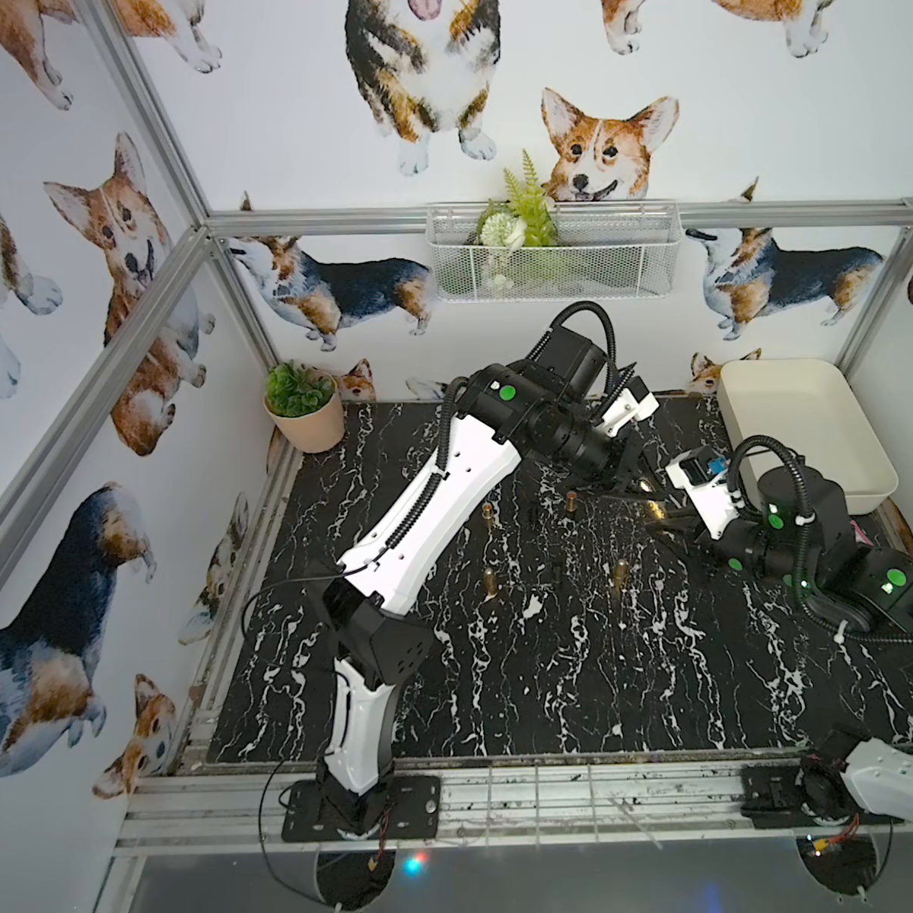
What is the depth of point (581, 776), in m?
0.786
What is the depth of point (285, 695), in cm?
85.3
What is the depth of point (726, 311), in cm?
111.7
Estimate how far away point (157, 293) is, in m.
0.808
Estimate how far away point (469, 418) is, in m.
0.518
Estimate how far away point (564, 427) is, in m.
0.595
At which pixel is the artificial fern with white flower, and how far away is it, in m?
(523, 217), 0.832 m
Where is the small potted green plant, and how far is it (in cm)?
(305, 403), 105.2 cm
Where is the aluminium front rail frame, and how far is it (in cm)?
(613, 804), 76.2 cm
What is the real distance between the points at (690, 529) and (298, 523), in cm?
75.0
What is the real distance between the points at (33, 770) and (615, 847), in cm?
67.4
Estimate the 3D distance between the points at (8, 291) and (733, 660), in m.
1.027
